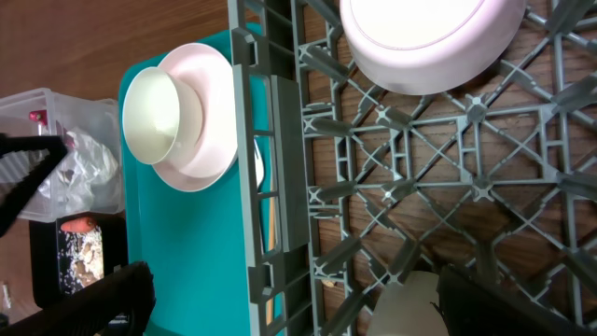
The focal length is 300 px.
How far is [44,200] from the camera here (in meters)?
0.508

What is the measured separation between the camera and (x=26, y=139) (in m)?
0.207

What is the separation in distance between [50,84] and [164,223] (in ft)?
1.439

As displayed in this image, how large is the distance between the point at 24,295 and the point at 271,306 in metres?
0.778

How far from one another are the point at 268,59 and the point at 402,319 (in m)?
0.225

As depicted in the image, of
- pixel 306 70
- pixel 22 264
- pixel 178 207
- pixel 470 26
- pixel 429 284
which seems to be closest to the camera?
pixel 470 26

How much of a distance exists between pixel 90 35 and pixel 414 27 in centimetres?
58.7

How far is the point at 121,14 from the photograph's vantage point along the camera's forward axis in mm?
488

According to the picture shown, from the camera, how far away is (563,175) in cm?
20.3

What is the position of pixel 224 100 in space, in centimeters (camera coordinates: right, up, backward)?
(-8.8, 8.2, -37.3)

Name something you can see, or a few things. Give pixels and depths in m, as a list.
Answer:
- carrot [80,225]: 0.523 m

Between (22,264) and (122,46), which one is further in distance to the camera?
(22,264)

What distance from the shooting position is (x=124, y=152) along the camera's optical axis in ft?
1.537

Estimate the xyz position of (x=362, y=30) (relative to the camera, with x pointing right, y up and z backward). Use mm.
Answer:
(42, 87, -193)

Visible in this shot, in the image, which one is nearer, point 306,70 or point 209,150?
point 306,70

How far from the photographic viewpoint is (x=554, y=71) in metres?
0.208

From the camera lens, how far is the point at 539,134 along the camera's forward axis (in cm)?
21.3

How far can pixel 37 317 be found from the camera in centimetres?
5.9
